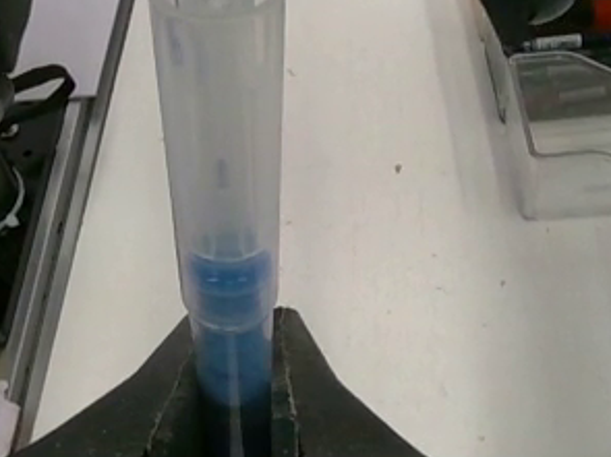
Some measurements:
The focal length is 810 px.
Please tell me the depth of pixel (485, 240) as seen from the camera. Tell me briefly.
Measured from the camera, pixel (485, 240) is 49.0 cm away.
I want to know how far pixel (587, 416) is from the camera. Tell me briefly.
Pixel (587, 416) lies at roughly 41.9 cm from the camera.
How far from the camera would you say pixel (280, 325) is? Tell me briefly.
In camera coordinates, pixel (280, 325) has a depth of 13.3 cm.
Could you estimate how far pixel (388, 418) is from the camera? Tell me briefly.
Pixel (388, 418) is at a depth of 43.1 cm.
